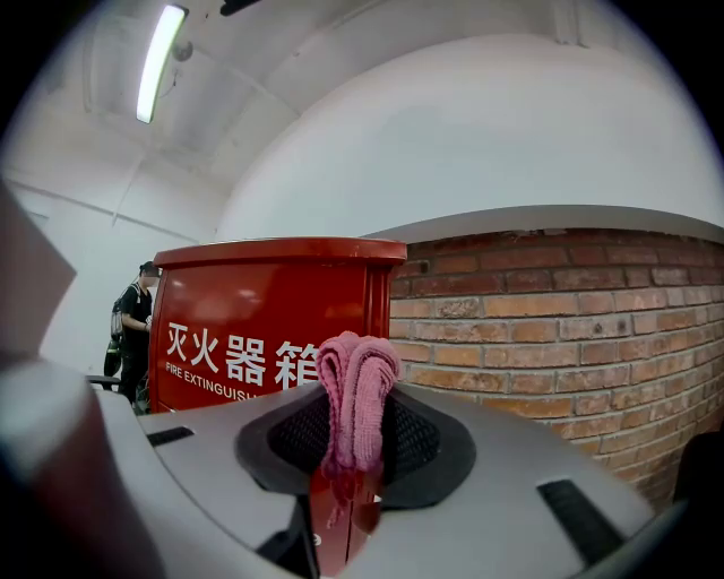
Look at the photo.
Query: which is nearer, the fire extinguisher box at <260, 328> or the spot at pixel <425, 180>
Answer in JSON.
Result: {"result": "fire extinguisher box at <260, 328>"}
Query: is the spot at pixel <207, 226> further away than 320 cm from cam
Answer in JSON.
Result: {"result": false}
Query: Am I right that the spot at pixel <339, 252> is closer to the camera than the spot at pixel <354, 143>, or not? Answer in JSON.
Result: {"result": true}
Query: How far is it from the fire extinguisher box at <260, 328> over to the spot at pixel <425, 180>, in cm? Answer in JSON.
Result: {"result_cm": 44.7}
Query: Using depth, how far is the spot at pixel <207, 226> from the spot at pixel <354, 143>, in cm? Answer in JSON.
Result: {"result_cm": 260.2}
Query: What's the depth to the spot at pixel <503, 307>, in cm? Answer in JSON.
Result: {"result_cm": 32.8}
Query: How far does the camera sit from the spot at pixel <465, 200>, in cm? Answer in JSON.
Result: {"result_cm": 28.9}
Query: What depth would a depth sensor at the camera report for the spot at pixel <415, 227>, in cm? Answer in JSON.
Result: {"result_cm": 36.8}
